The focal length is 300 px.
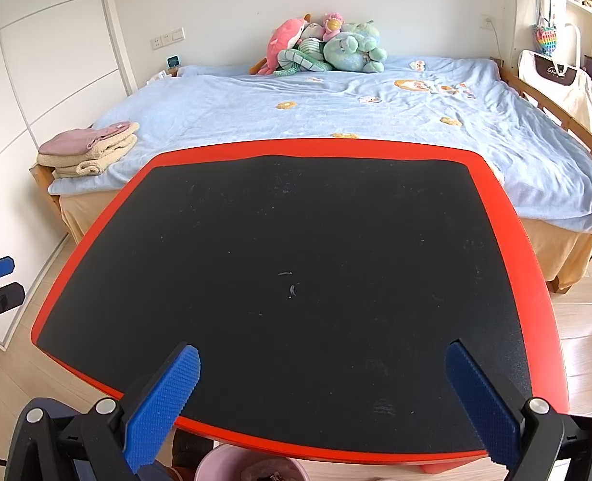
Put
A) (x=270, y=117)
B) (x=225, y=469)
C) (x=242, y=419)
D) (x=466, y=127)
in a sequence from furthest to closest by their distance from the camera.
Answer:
1. (x=270, y=117)
2. (x=466, y=127)
3. (x=225, y=469)
4. (x=242, y=419)

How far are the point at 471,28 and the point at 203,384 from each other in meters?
1.787

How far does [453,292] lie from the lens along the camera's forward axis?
283mm

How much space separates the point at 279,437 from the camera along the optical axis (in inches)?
8.23

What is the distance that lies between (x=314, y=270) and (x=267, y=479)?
0.526 meters

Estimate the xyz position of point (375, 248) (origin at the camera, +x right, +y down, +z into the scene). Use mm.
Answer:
(94, 9, 345)

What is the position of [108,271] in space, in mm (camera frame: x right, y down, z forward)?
(-289, 41, 390)

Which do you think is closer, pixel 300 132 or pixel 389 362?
pixel 389 362

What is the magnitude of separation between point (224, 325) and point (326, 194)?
240mm

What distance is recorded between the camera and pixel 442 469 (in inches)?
16.17

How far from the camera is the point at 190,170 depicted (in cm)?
55.9

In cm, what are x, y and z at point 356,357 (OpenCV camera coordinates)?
(5.5, 10.7, 25.4)

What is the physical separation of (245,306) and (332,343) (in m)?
0.103

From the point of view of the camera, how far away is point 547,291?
255 mm

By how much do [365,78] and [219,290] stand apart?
114.6cm

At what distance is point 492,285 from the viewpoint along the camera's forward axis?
0.916 feet

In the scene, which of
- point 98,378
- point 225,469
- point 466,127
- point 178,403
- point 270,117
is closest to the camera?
point 178,403

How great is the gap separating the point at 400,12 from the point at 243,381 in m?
1.674

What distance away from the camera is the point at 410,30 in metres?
1.174

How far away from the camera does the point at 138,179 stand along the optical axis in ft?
1.923

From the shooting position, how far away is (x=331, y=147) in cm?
53.6

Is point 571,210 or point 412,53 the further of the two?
point 412,53

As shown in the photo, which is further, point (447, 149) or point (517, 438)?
point (447, 149)
